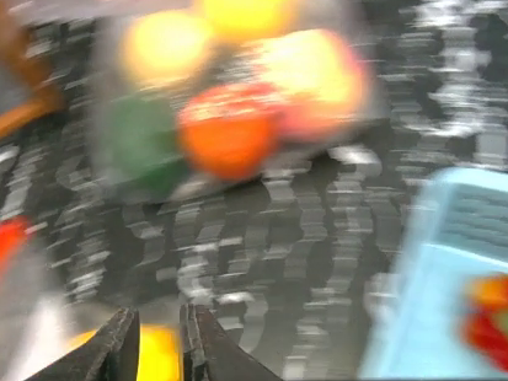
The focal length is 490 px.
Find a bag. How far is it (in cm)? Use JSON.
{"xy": [231, 70], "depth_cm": 38.7}
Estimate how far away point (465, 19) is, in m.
0.406
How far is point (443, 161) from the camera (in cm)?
36.9
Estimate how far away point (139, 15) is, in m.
0.436
